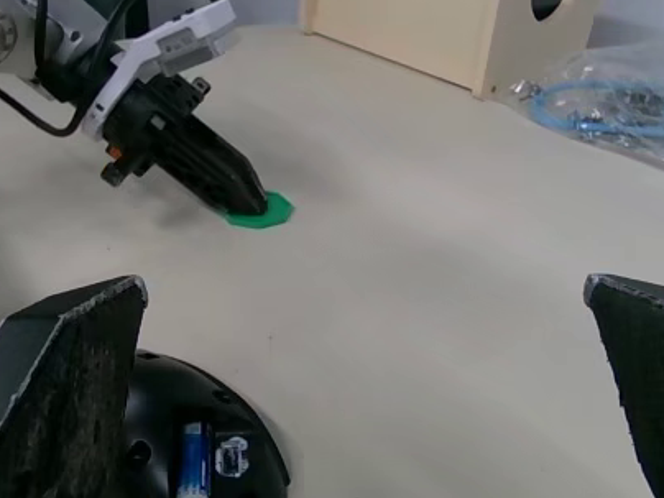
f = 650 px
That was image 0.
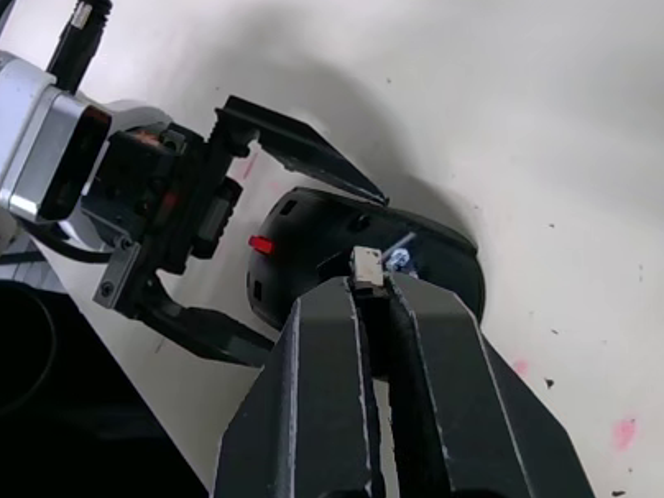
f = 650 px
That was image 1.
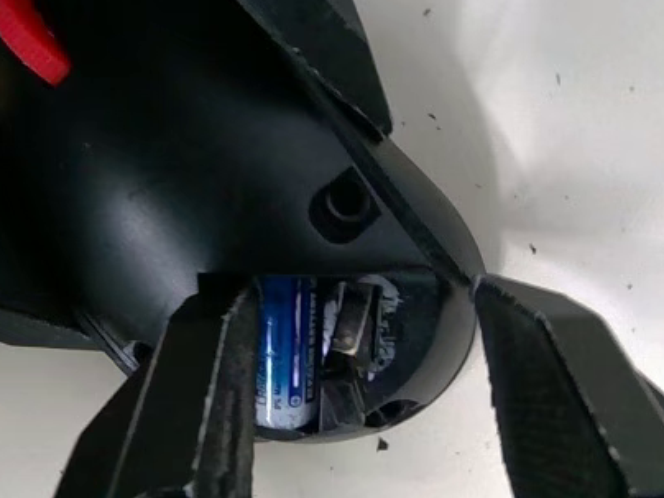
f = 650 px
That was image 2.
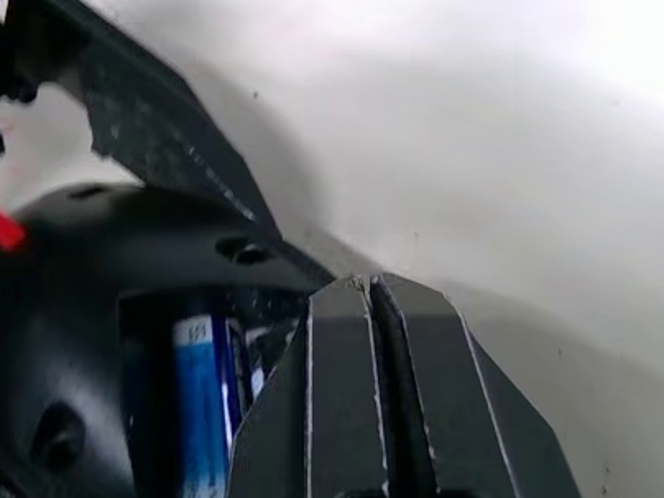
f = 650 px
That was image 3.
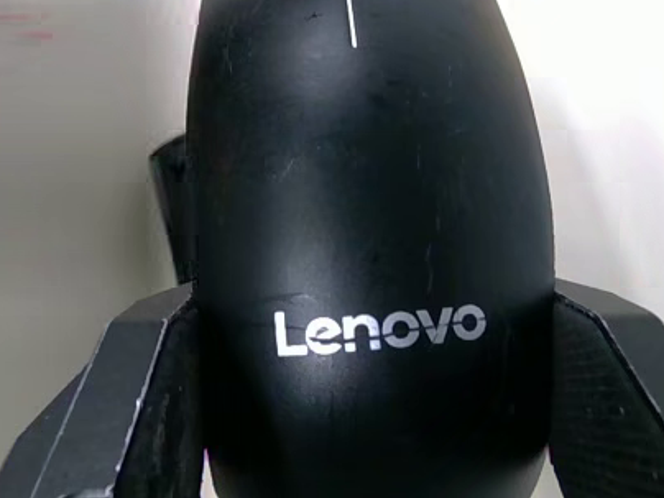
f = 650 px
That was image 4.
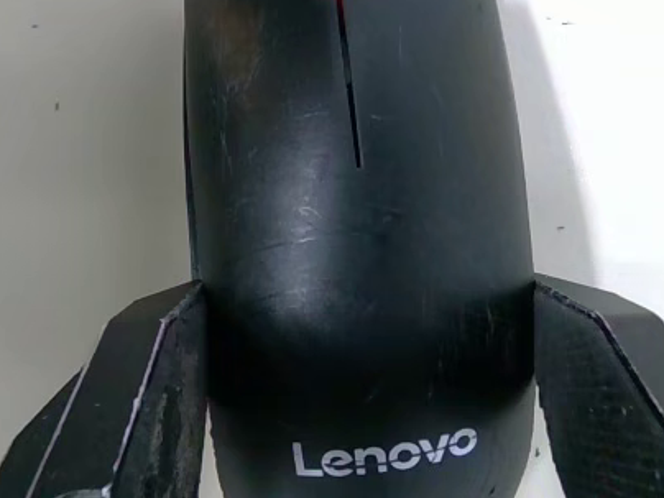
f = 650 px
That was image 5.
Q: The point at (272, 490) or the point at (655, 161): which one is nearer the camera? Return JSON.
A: {"estimate": "point at (272, 490)"}
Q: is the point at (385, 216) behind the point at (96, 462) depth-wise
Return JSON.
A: {"estimate": true}
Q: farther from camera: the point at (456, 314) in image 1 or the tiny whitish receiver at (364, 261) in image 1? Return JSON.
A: {"estimate": "tiny whitish receiver at (364, 261) in image 1"}
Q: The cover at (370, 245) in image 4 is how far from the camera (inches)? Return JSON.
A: {"estimate_in": 3.2}
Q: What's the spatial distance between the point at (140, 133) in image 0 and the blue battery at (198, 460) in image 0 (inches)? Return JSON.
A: {"estimate_in": 8.7}
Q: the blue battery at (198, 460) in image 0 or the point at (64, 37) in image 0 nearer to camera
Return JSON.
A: {"estimate": "blue battery at (198, 460) in image 0"}
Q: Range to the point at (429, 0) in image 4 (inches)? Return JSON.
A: {"estimate_in": 3.9}
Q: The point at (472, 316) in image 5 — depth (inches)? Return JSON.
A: {"estimate_in": 3.5}
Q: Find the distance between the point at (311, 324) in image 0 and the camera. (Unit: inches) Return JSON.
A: {"estimate_in": 12.7}
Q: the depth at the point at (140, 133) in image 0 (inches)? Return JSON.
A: {"estimate_in": 14.7}
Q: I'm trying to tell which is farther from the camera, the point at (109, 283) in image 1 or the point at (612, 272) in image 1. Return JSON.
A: {"estimate": "point at (109, 283) in image 1"}
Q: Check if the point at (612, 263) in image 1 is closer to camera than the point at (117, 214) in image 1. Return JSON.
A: {"estimate": true}
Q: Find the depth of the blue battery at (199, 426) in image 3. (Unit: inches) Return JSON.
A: {"estimate_in": 3.5}
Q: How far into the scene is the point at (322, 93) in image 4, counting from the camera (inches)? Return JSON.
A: {"estimate_in": 3.5}
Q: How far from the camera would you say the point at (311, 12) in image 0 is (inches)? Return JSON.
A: {"estimate_in": 32.4}
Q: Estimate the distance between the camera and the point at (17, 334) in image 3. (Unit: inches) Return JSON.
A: {"estimate_in": 3.9}
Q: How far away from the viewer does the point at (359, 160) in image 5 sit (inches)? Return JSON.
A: {"estimate_in": 3.5}
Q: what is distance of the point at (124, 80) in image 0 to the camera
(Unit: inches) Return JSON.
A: {"estimate_in": 14.4}
